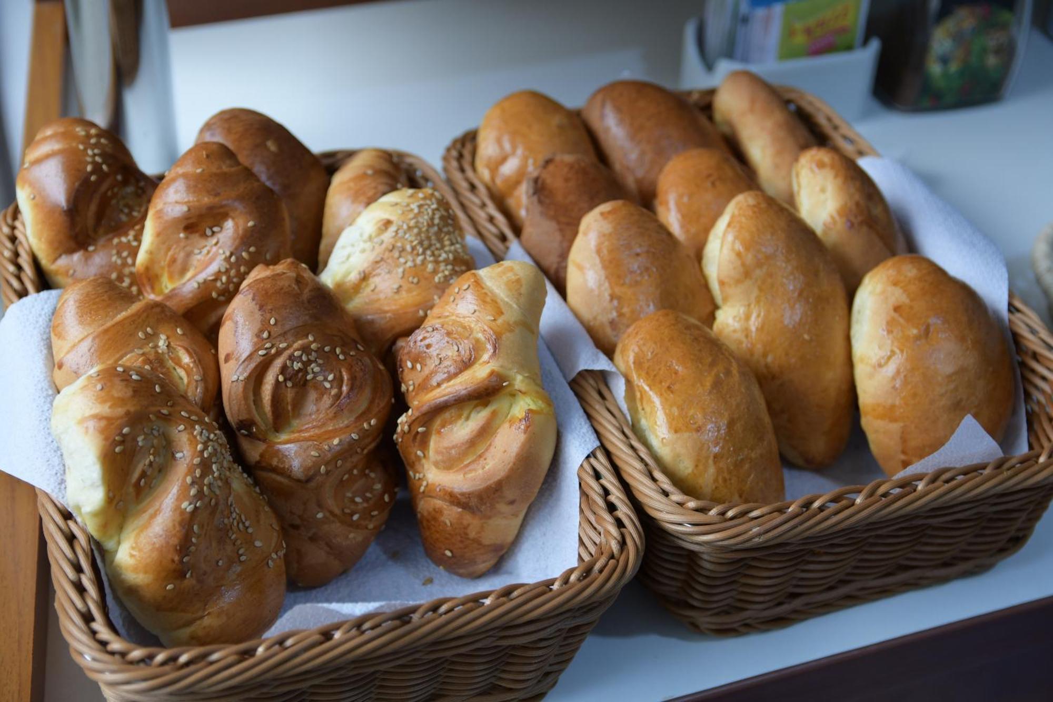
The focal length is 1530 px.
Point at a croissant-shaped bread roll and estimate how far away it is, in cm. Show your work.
Position in the image: (307, 417)
Edge pixels: (272, 266), (345, 569)
Span in pixels = sqrt((345 - 272)^2 + (569 - 266)^2) = 312 px
Actual span ≈ 12.5 cm
Distance from the camera = focal length * actual span / span in pixels = 1530 * 12.5 / 312 = 61.3 cm
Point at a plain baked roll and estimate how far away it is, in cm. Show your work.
Position in the image: (477, 415)
Edge pixels: (464, 576), (489, 267)
Span in pixels = sqrt((489 - 464)^2 + (576 - 267)^2) = 310 px
Actual span ≈ 12.5 cm
Distance from the camera = focal length * actual span / span in pixels = 1530 * 12.5 / 310 = 61.7 cm
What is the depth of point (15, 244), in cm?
70.9
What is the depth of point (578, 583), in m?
0.57
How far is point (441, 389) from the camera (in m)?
0.61
